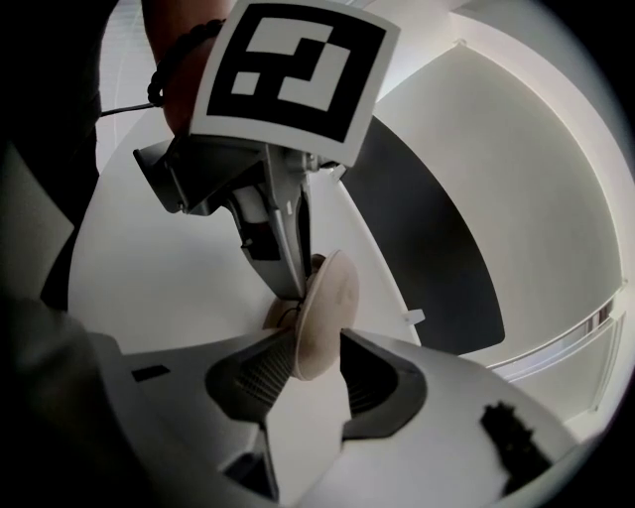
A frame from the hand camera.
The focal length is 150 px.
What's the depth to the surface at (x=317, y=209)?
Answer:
34.1 centimeters
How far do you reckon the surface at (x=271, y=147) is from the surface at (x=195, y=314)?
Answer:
16.1 centimeters
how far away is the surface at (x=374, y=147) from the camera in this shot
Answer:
40.5 centimeters
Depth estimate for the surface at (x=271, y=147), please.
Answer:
6.0 centimeters
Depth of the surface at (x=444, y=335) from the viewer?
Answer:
30.7 centimeters
